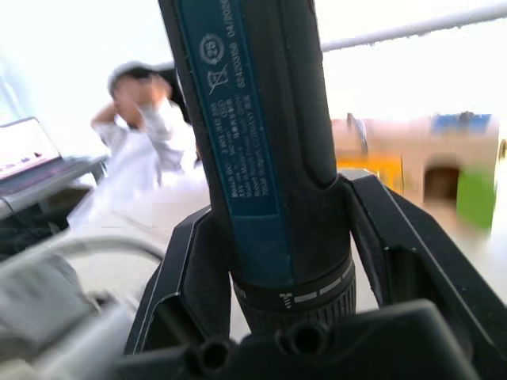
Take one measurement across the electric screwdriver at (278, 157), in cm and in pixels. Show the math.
Actual span ≈ 3.3 cm
Endpoints: (204, 169), (333, 149)
Span in the image = √((333 − 204)² + (169 − 149)²) = 131 px
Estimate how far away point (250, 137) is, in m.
0.07
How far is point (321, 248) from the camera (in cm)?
8.2
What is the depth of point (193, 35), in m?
0.07
